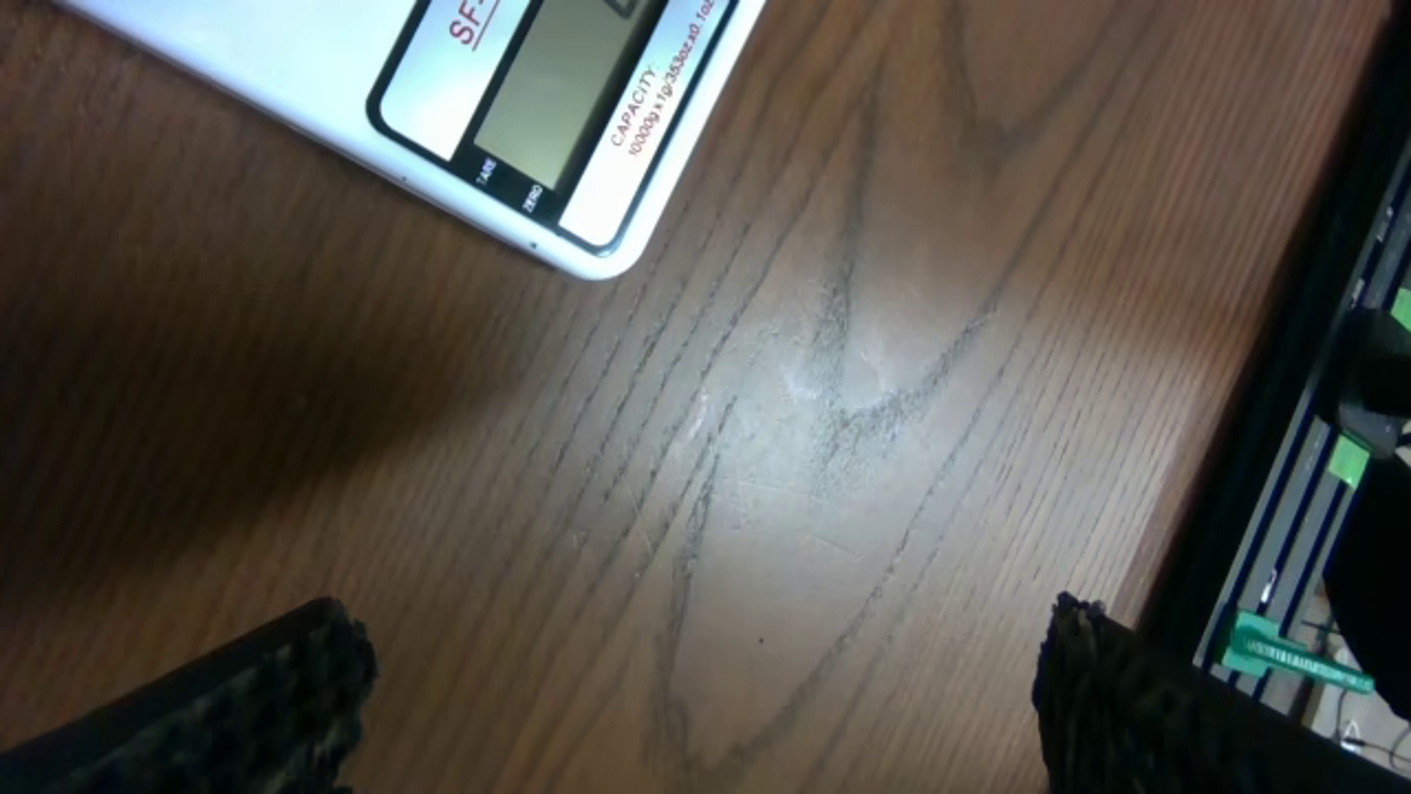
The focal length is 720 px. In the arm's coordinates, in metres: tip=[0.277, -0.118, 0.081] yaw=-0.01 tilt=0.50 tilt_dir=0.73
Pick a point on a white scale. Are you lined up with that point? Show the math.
White scale: at (521, 106)
Going straight down, the gripper lands at: (568, 489)
Error right in the picture ~ -0.013 m
Error up in the picture ~ 0.086 m
Picture right, in the arm's axes = (cos(yaw), sin(yaw)) = (cos(-0.01), sin(-0.01)) = (1.000, -0.010)
Picture up, in the arm's axes = (-sin(yaw), cos(yaw)) = (0.010, 1.000)
Move = error right * picture right + error up * picture up = -0.013 * (1.000, -0.010) + 0.086 * (0.010, 1.000) = (-0.012, 0.086) m
Goal = tip + move = (0.277, -0.118) + (-0.012, 0.086) = (0.265, -0.032) m
Length of the move = sqrt((-0.012)**2 + 0.086**2) = 0.087 m
Lined up (within 0.02 m)? 0.087 >= 0.02, so no
